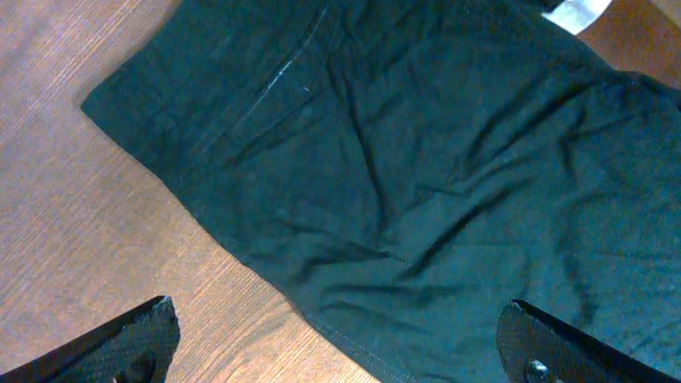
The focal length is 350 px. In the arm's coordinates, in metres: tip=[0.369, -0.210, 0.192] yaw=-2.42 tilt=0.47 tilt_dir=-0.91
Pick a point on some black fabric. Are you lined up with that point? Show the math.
Black fabric: pixel (400, 144)
Going straight down, the gripper lands at: (330, 241)
Gap right in the image: about 0.058 m
Gap up in the image: about 0.083 m
Image right, in the arm's axes = (cos(yaw), sin(yaw)) = (cos(-2.42), sin(-2.42)) = (-0.751, -0.661)
Image up, in the arm's axes = (-sin(yaw), cos(yaw)) = (0.661, -0.751)
Move = gap right * image right + gap up * image up = 0.058 * (-0.751, -0.661) + 0.083 * (0.661, -0.751) = (0.011, -0.101) m
Target = tip + move = (0.369, -0.210) + (0.011, -0.101) = (0.380, -0.311) m
Distance to move = sqrt(0.011^2 + (-0.101)^2) = 0.102 m
Lined up (within 0.02 m)? 0.102 >= 0.02, so no
